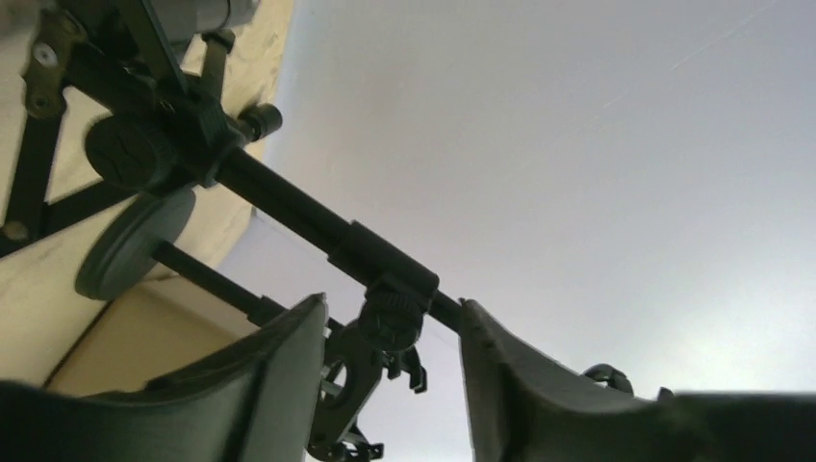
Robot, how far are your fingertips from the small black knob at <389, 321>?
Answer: about 11 mm
